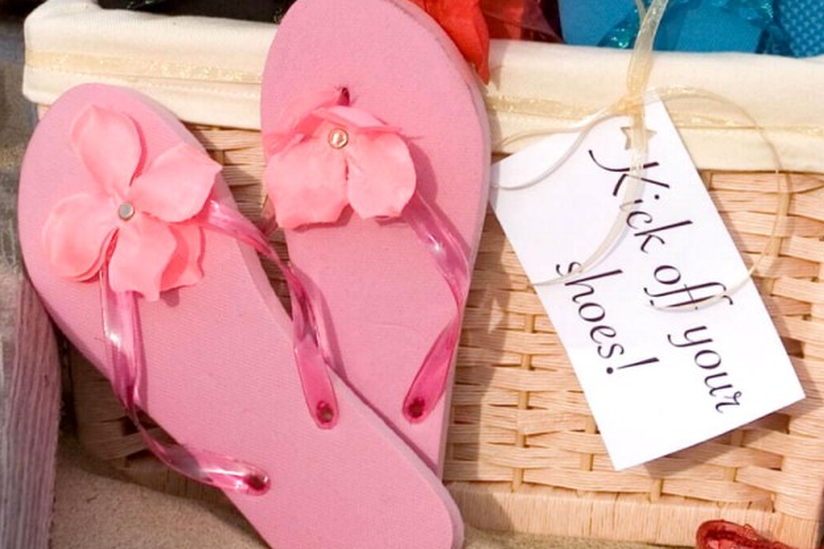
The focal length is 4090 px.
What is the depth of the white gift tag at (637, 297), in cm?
171.3
